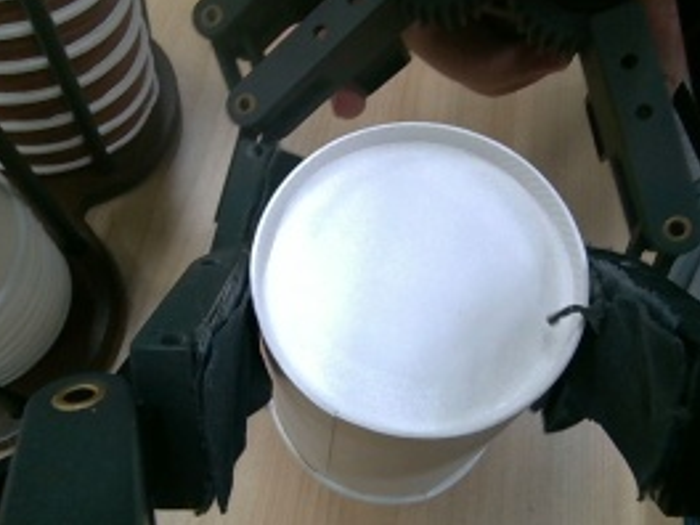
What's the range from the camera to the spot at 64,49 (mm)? around 189 mm
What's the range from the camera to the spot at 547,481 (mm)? around 224 mm
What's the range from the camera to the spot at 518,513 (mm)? around 218 mm
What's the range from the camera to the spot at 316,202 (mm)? around 91 mm
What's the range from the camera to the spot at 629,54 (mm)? around 118 mm
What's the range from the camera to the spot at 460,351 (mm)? around 81 mm
